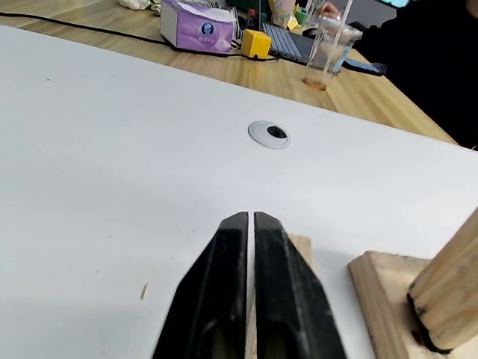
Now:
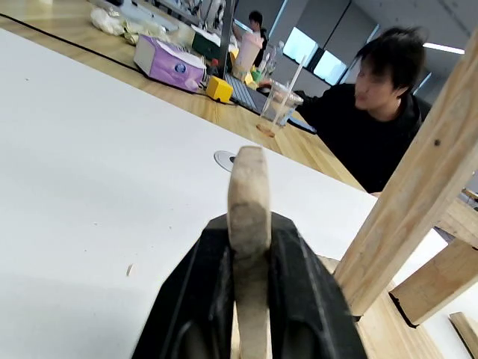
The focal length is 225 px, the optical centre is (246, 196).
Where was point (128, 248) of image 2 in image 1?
[144, 262]
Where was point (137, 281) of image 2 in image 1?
[152, 304]
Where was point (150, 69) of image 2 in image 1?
[176, 38]
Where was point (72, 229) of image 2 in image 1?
[85, 245]
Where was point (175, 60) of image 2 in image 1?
[200, 20]
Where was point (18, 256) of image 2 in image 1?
[30, 283]
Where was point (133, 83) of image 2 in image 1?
[159, 59]
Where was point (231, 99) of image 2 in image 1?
[270, 52]
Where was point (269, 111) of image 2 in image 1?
[317, 56]
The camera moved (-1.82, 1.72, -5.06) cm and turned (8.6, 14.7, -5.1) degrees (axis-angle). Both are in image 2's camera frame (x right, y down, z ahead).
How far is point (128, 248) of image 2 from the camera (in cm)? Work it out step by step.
Same point in image 1: (144, 262)
Lens distortion: small
With the camera's turn undone = (144, 262) rotated by (-8.6, -14.7, 5.1) degrees = (44, 302)
Shift in x = 44 − 128 = -84 px
Pixels from centre = 44 − 246 = -202 px
Depth = (focal length × move right − pixels from centre × move ahead) / shift = (225 × (-1.82) − (-202) × (-5.06)) / (-84) = (-409.5 − 1022.12) / (-84) = -1431.62 / (-84) = 17.0 cm
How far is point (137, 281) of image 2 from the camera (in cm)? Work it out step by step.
Same point in image 1: (152, 304)
Lens distortion: small
With the camera's turn undone = (152, 304) rotated by (-8.6, -14.7, 5.1) degrees = (45, 359)
Shift in x = 45 − 137 = -92 px
Pixels from centre = 45 − 246 = -201 px
Depth = (focal length × move right − pixels from centre × move ahead) / shift = (225 × (-1.82) − (-201) × (-5.06)) / (-92) = (-409.5 − 1017.06) / (-92) = -1426.56 / (-92) = 15.5 cm
